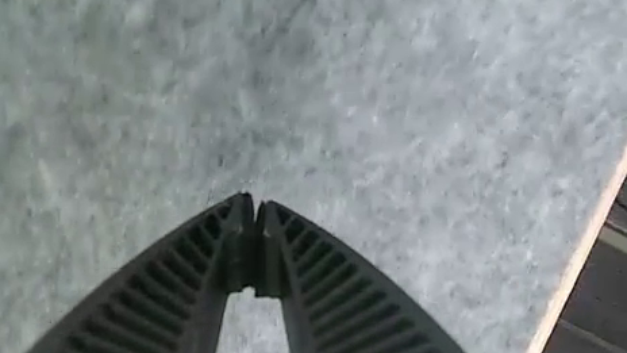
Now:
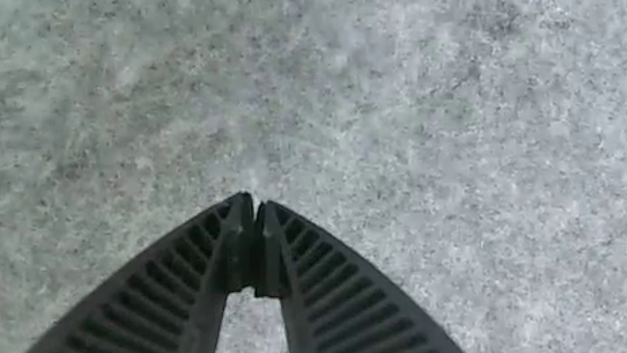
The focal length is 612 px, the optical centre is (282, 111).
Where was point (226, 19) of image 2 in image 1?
out of view
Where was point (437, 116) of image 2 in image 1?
[275, 59]
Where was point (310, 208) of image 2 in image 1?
[142, 195]
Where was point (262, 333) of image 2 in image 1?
hidden
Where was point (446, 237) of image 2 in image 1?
[312, 195]
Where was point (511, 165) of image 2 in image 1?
[373, 98]
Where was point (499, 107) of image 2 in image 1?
[347, 34]
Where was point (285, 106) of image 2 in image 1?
[88, 81]
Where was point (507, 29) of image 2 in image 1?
out of view
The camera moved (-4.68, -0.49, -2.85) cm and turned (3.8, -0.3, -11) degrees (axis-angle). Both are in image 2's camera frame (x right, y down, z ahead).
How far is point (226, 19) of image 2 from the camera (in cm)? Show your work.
Same point in image 1: out of view, so can't triangulate
Depth by eye ≈ 17.9 cm
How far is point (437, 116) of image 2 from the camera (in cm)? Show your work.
Same point in image 1: (275, 59)
Lens distortion: small
Without the rotation = (275, 59) rotated by (-3.8, 0.3, 11) degrees = (284, 99)
Disparity in x = 284 - 437 = -153 px
Pixels from centre = 284 - 282 = 2 px
Depth = (focal length * move right - pixels from centre * move ahead) / disparity = (612 * (-4.68) - 2 * (-2.85)) / (-153) = (-2864.16 - (-5.7)) / (-153) = -2858.46 / (-153) = 18.7 cm
